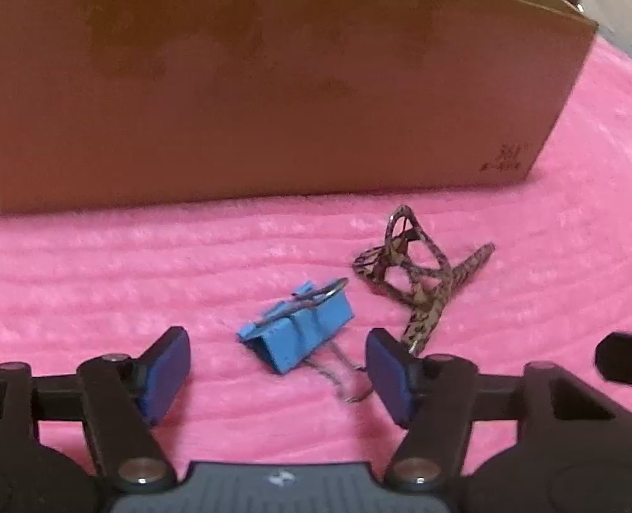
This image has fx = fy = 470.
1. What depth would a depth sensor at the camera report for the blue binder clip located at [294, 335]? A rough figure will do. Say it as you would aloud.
Seventeen centimetres.
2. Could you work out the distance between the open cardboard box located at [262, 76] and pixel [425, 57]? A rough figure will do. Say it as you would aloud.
Eight centimetres.
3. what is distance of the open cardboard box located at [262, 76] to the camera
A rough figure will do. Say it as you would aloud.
Nineteen centimetres.
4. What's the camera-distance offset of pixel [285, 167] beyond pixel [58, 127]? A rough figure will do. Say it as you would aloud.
Six centimetres.
